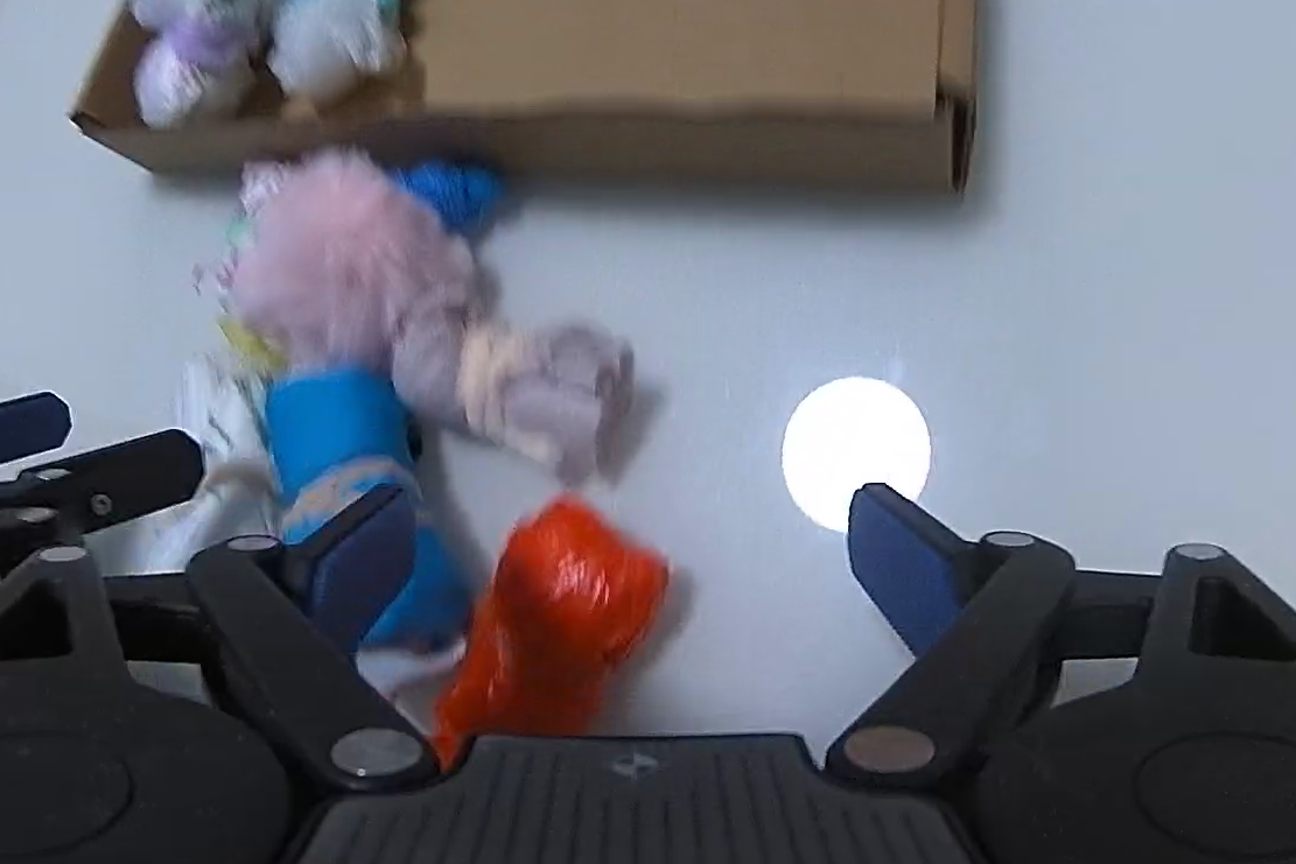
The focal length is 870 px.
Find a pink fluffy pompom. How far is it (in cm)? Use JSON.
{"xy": [349, 253], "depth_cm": 21.7}
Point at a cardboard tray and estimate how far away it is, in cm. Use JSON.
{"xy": [764, 6], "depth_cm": 22.9}
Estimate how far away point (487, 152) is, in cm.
23.7
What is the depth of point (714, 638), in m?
0.187
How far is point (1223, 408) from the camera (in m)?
0.158
